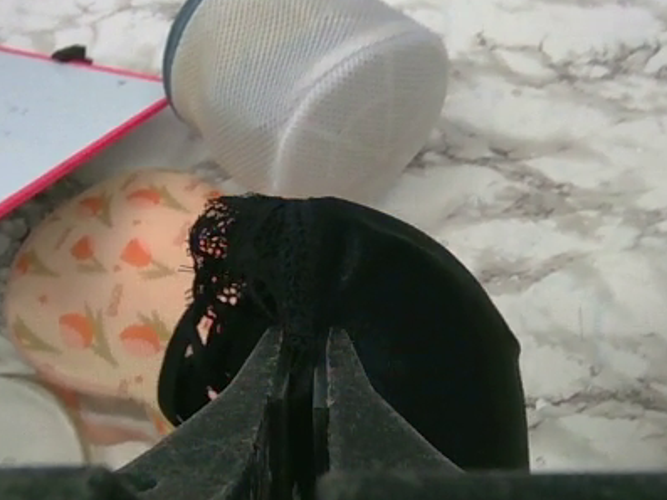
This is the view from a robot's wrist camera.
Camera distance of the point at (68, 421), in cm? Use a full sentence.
In this image, the depth of the point at (68, 421) is roughly 50.5 cm.
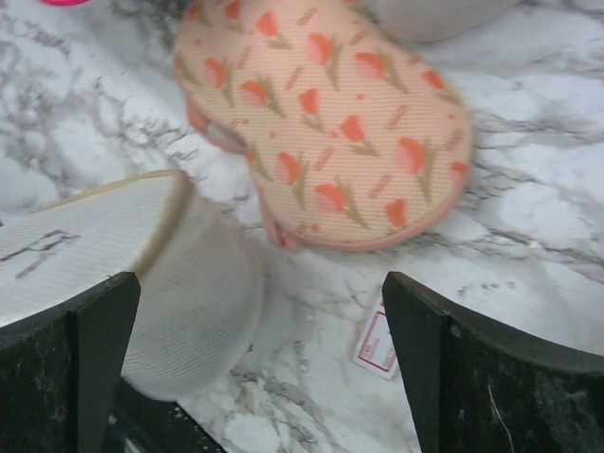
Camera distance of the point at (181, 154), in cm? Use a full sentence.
In this image, the depth of the point at (181, 154) is roughly 42.9 cm.
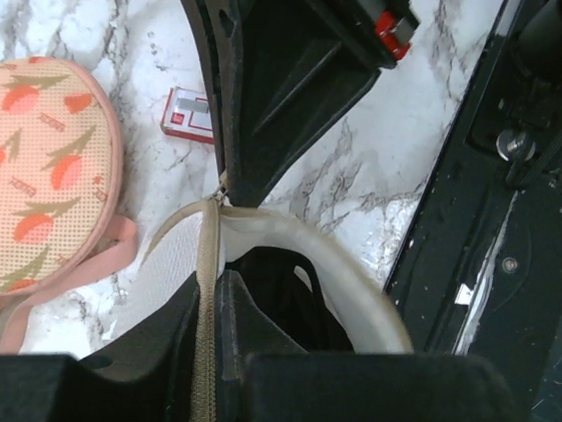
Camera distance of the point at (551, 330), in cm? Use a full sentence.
In this image, the depth of the point at (551, 330) is roughly 34.1 cm.
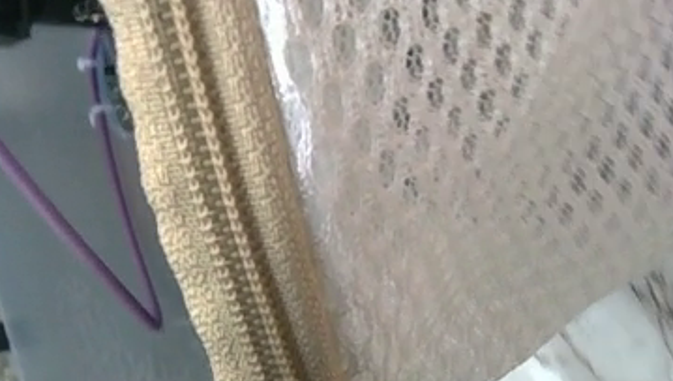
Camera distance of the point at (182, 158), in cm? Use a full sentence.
In this image, the depth of the point at (182, 158) is roughly 7.2 cm.
